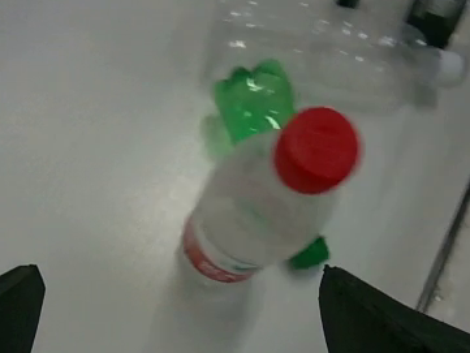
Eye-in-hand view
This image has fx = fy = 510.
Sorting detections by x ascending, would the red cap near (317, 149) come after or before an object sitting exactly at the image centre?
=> after
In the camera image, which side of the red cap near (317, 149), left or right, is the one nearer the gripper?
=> left
